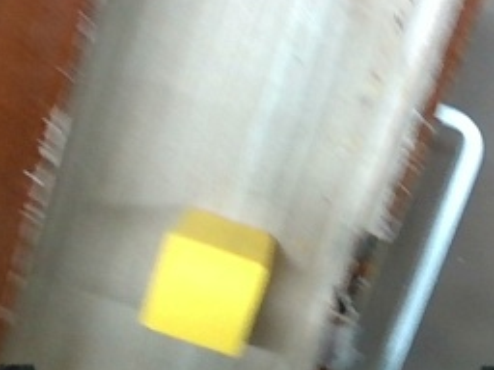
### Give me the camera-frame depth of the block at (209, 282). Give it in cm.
I'd estimate 35.2 cm.

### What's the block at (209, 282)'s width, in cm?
Around 5.2 cm across.

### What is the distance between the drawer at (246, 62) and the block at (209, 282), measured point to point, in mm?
Looks like 112 mm.

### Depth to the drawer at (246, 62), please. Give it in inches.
That's 15.2 in.

